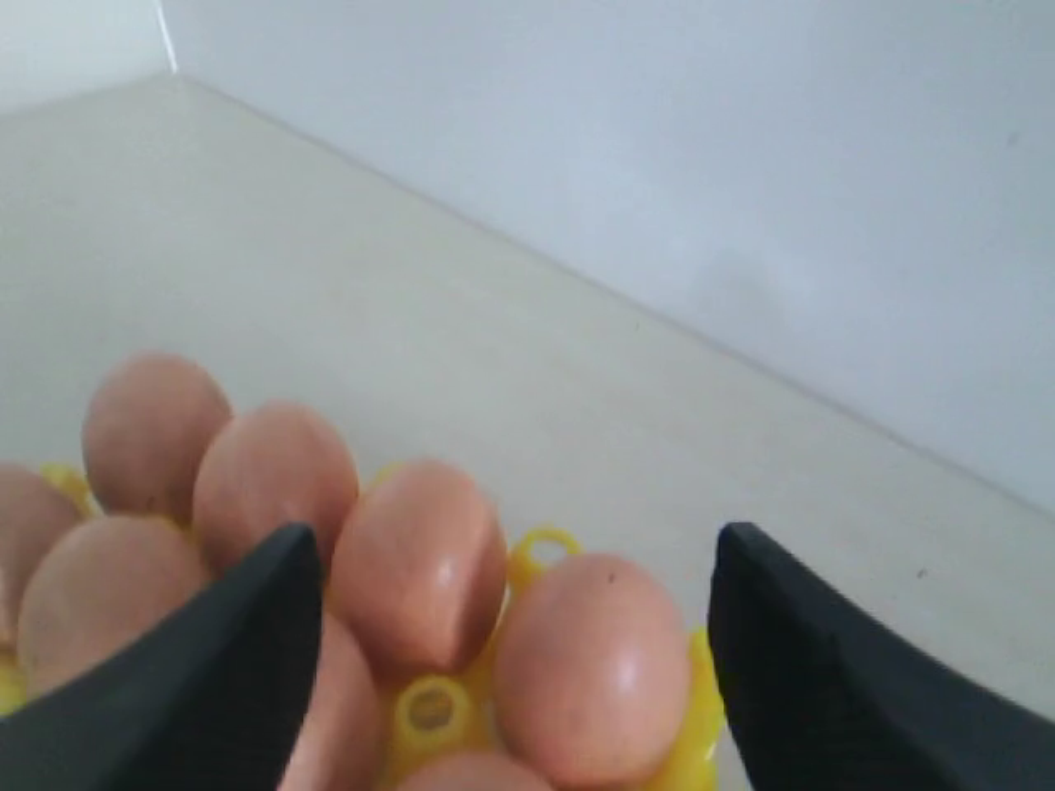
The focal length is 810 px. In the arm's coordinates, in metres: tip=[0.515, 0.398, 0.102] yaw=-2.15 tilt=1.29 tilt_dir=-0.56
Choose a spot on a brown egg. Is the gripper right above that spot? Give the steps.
Brown egg: pixel (590, 658)
Spot straight below the gripper: (534, 783)
Error right in the picture ≈ 0.013 m
Error up in the picture ≈ 0.019 m
Picture right, in the arm's axes = (cos(yaw), sin(yaw)) = (cos(-2.15), sin(-2.15)) = (-0.547, -0.837)
Picture up, in the arm's axes = (-sin(yaw), cos(yaw)) = (0.837, -0.547)
Move = error right × picture right + error up × picture up = 0.013 × (-0.547, -0.837) + 0.019 × (0.837, -0.547) = (0.009, -0.021) m
Target = tip + move = (0.515, 0.398) + (0.009, -0.021) = (0.524, 0.377) m
Length of the move = √(0.009² + (-0.021)²) = 0.023 m
Lined up (within 0.02 m)? 0.023 ≥ 0.02, so no
